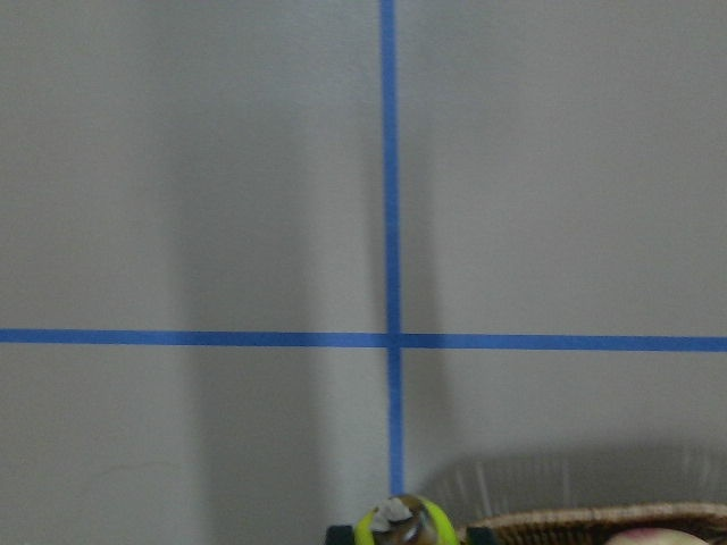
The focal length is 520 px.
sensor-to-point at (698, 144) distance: 0.346 m
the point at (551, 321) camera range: 0.358 m
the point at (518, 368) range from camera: 0.361 m
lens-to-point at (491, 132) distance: 0.352 m
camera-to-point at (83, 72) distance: 0.363 m
